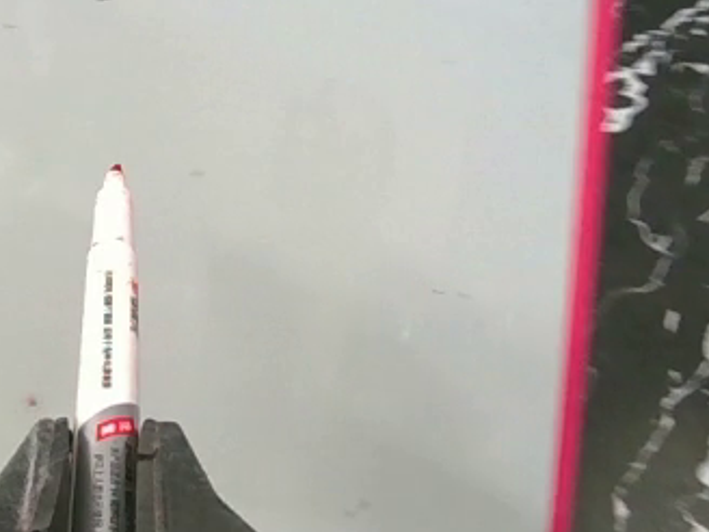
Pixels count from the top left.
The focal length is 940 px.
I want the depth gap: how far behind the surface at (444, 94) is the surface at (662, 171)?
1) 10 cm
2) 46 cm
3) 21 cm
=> 3
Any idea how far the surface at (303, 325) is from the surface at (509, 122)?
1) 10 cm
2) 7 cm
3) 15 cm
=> 1
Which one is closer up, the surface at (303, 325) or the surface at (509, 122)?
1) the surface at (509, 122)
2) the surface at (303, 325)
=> 1
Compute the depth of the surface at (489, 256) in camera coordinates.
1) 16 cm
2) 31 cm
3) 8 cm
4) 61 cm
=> 2
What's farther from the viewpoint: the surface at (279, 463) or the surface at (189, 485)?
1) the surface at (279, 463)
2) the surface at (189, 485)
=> 1
